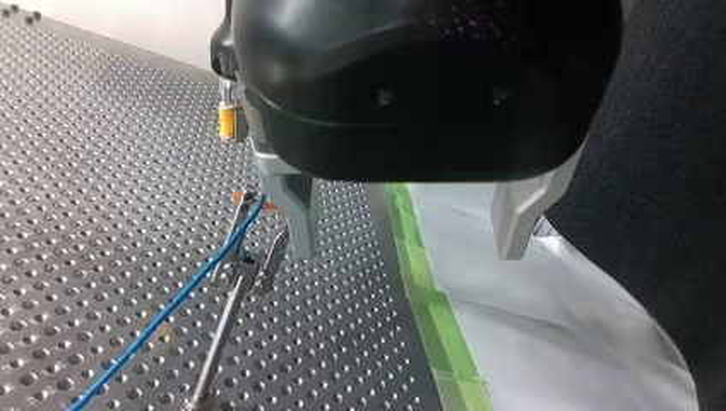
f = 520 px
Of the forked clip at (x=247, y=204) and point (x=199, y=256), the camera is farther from point (x=199, y=256).
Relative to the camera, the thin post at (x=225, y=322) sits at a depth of 306 millimeters.
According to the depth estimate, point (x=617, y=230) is 803 millimeters from the camera.
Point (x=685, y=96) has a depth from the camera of 722 millimeters.
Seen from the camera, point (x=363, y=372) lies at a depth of 431 millimeters.
